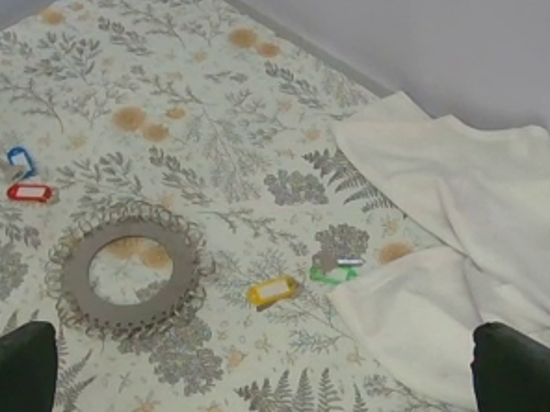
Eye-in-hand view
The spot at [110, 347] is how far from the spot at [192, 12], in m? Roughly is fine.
As the crow flies, the spot at [192, 12] to the spot at [110, 347] is 0.51 m.

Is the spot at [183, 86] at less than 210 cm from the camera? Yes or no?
yes

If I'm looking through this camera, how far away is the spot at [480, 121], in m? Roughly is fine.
Along the camera's viewing axis, the spot at [480, 121] is 0.86 m out.

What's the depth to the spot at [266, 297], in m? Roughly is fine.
The range from the camera to the spot at [266, 297] is 0.72 m.

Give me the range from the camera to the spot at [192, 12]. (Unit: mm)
From where the picture was taken, the spot at [192, 12] is about 1004 mm away.

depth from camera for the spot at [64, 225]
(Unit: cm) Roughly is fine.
The distance between the lens and the spot at [64, 225] is 77 cm.

